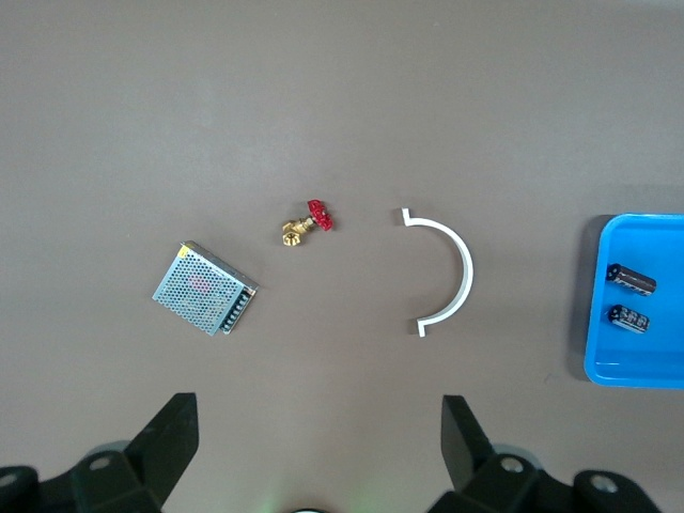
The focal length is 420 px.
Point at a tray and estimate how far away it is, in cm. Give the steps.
Location: (641, 369)
Opposite edges: (633, 214), (633, 387)
Size in the image = 387 − 214 = 173 px
Actual size ≈ 26.6 cm
Distance from the camera = focal length × actual size / size in the image = 420 × 26.6 / 173 = 64.6 cm
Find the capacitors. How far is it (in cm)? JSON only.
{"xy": [633, 278], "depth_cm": 60.4}
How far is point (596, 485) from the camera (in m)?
0.09
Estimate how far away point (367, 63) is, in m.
0.60
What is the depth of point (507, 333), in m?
0.66
